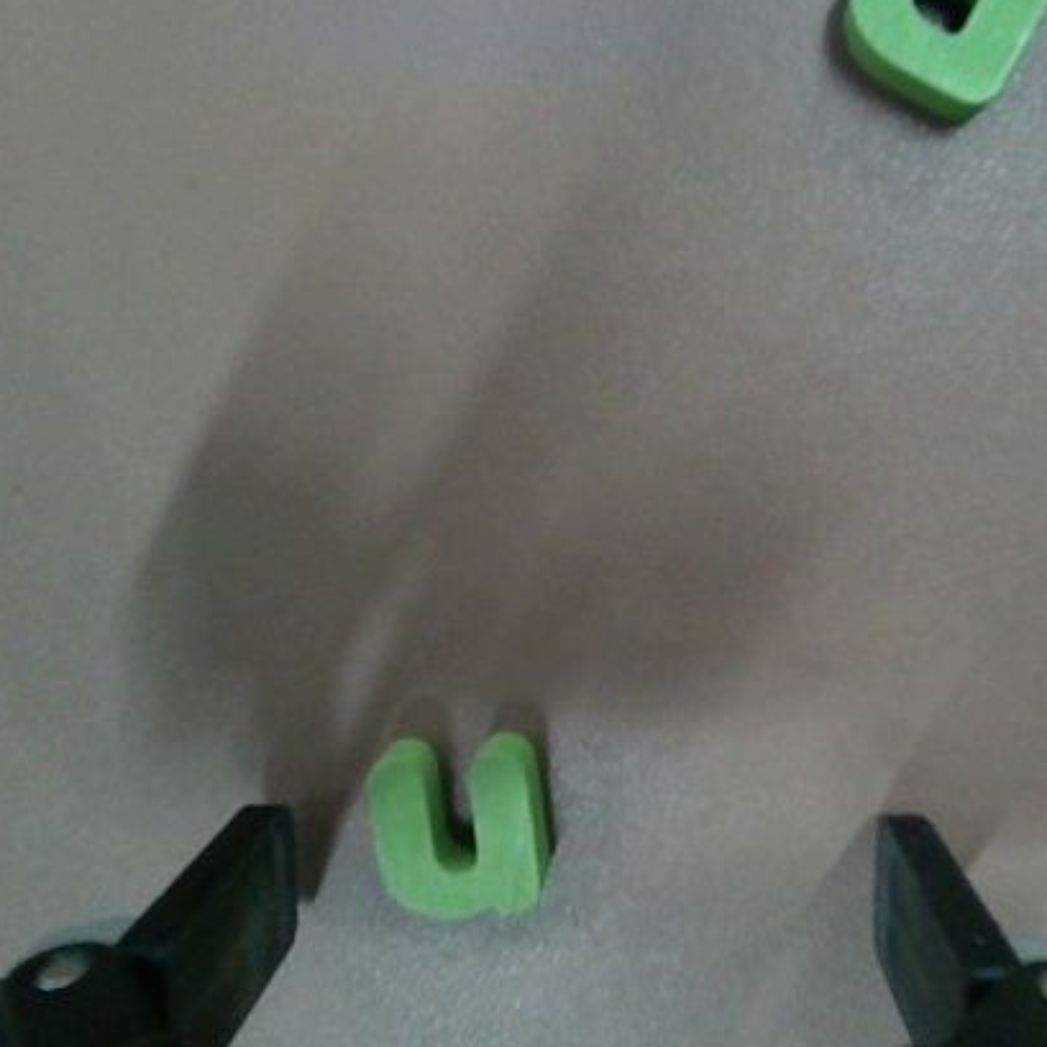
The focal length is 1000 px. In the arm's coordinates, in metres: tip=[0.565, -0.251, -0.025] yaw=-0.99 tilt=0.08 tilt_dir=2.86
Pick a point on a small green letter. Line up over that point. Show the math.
Small green letter: at (441, 879)
Where the gripper would land: (588, 862)
Error right in the image: about -0.018 m
Error up in the image: about 0.012 m
Image right, in the arm's axes = (cos(yaw), sin(yaw)) = (cos(-0.99), sin(-0.99)) = (0.549, -0.836)
Image up, in the arm's axes = (-sin(yaw), cos(yaw)) = (0.836, 0.549)
Move = error right * image right + error up * image up = -0.018 * (0.549, -0.836) + 0.012 * (0.836, 0.549) = (0.000, 0.022) m
Target = tip + move = (0.565, -0.251) + (0.000, 0.022) = (0.565, -0.229) m
Length of the move = sqrt(0.000^2 + 0.022^2) = 0.022 m
Lined up before moving (within 0.02 m)? 0.022 >= 0.02, so no
